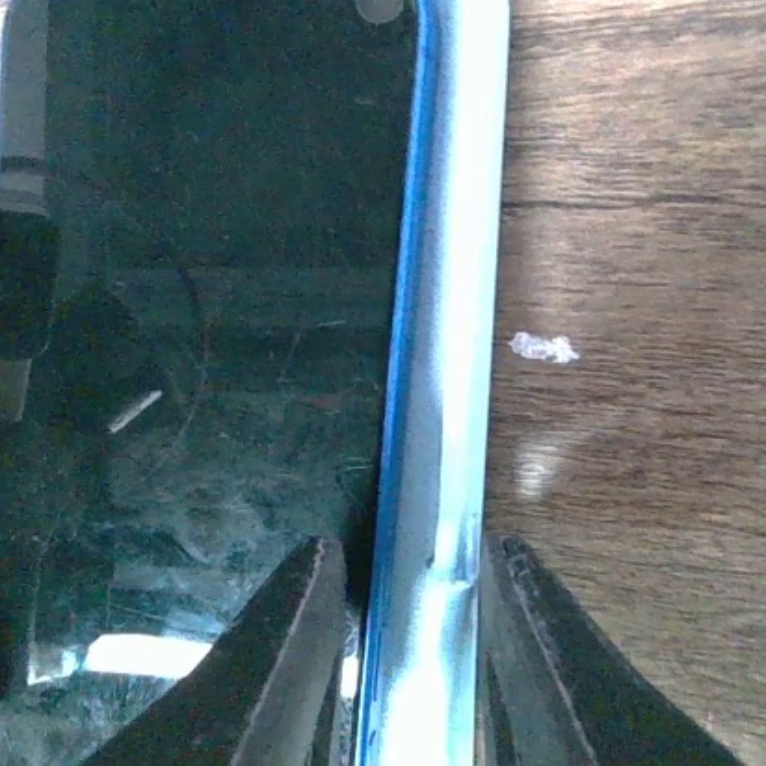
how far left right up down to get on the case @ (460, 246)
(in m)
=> That's 0.006 metres to the right and 0.040 metres up.
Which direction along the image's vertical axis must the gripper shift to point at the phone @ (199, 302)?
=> Up, in its own frame.
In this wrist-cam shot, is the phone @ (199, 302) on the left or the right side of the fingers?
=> Easy: left.
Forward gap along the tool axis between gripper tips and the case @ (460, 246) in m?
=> It's 0.019 metres.
